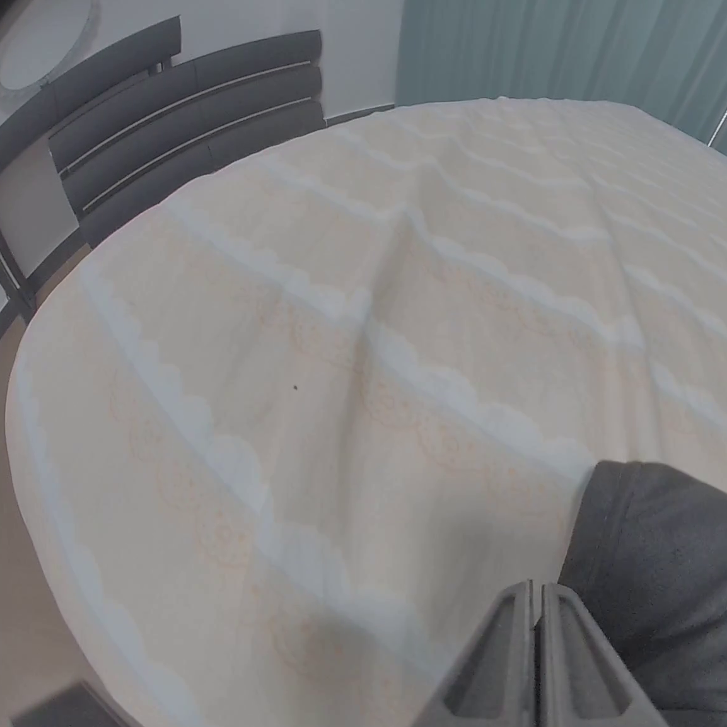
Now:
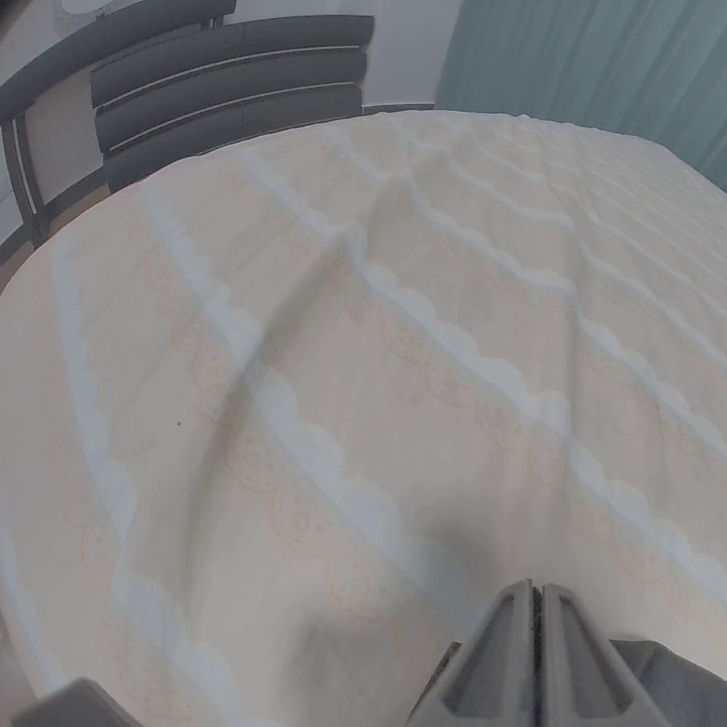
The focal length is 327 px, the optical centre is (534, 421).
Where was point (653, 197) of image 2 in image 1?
[641, 155]
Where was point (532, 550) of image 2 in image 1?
[645, 441]
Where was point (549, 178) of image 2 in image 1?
[549, 150]
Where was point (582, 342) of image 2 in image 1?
[629, 281]
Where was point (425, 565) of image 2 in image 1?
[568, 461]
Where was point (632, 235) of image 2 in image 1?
[636, 191]
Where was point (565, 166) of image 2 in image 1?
[557, 137]
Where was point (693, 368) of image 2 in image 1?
[720, 296]
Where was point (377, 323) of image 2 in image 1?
[461, 281]
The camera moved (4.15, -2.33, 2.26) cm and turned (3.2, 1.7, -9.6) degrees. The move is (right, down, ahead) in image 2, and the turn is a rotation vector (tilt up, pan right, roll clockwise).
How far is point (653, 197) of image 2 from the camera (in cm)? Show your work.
Match in image 1: (641, 155)
Lens distortion: too large to triangulate
Depth ≈ 41.2 cm
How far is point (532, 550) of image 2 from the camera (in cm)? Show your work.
Match in image 1: (645, 441)
Lens distortion: small
Without the rotation = (645, 441) rotated by (-3.2, -1.7, 9.6) degrees = (629, 476)
Disparity in x = 629 − 532 = 97 px
Pixels from centre = 629 − 534 = 95 px
Depth = (focal length × move right − pixels from centre × move ahead) / disparity = (327 × 4.15 − 95 × 2.26) / 97 = (1357.05 − 214.7) / 97 = 1142.35 / 97 = 11.8 cm
